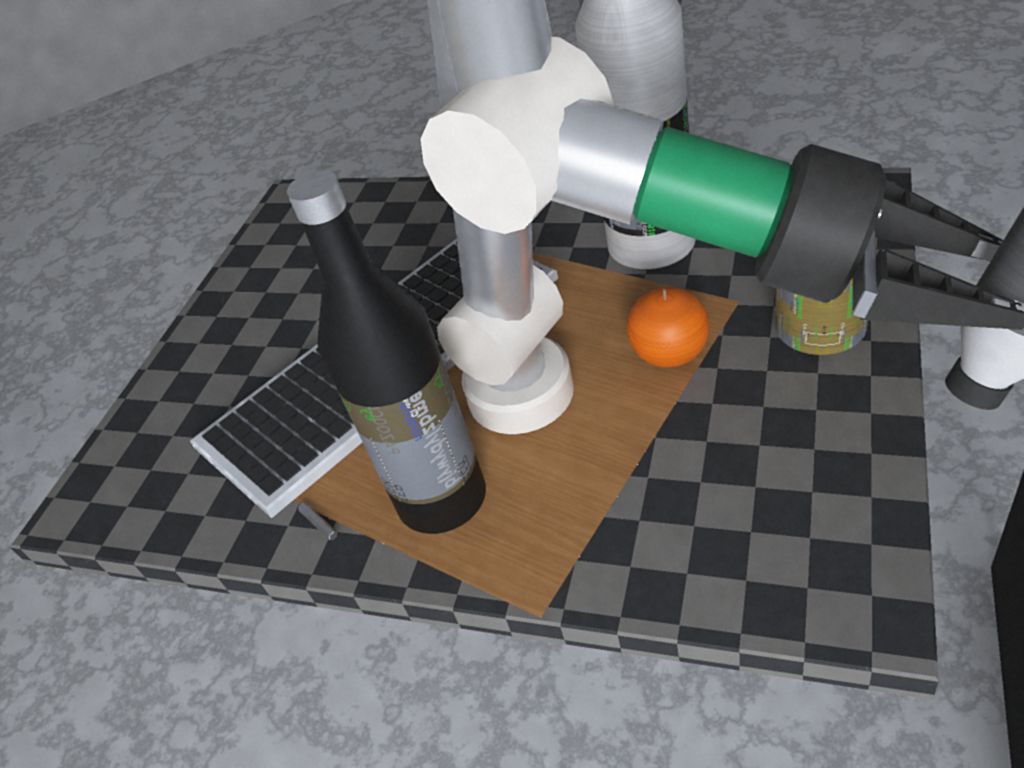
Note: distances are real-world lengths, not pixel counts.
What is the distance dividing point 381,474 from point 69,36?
3.09 metres

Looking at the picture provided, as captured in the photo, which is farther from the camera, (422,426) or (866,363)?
(866,363)

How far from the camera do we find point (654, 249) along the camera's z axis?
86.1 cm

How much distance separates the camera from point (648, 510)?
0.68 meters

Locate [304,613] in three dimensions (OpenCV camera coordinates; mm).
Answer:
(-358, 396, 1550)

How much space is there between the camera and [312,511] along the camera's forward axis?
0.74 m

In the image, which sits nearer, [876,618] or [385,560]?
[876,618]

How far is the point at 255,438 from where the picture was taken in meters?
0.80

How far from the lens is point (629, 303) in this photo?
0.85 metres

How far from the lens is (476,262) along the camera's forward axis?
0.65 metres

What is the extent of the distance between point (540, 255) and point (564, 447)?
26.1cm

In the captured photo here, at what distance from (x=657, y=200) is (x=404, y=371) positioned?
0.22 meters

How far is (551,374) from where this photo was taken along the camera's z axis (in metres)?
0.75

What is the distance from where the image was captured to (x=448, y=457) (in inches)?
25.86

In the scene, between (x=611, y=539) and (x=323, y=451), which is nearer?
(x=611, y=539)

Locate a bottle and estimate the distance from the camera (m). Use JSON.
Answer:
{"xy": [388, 370], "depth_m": 0.580}

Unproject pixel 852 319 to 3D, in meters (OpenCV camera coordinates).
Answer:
(0.275, -0.052, 0.725)

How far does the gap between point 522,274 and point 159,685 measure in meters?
1.19
